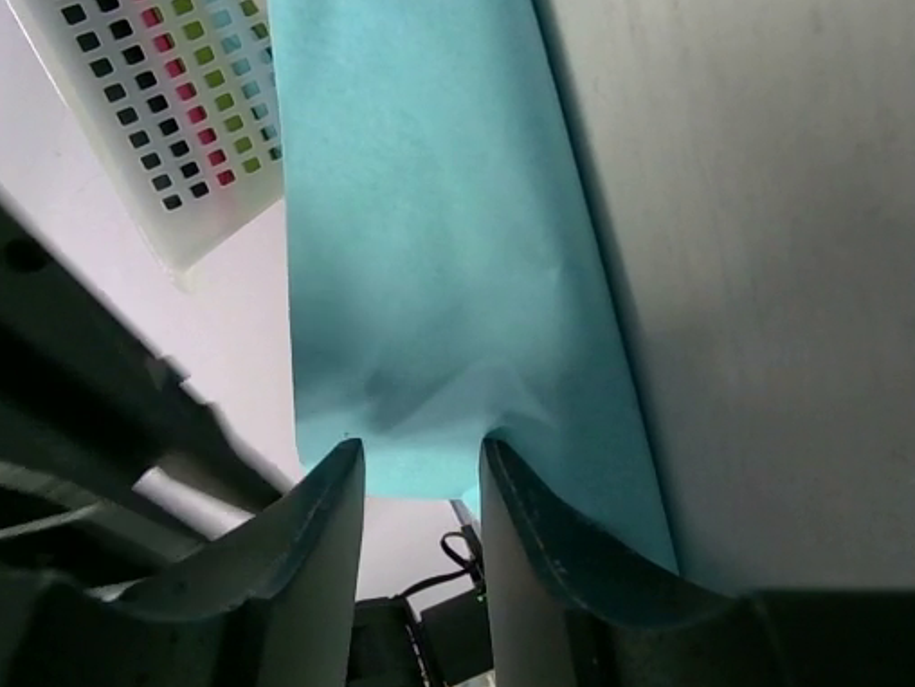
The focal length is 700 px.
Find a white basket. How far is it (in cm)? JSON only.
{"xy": [146, 29], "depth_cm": 29.4}
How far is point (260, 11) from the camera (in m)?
0.32
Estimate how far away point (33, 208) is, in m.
0.67
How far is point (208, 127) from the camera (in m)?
0.32
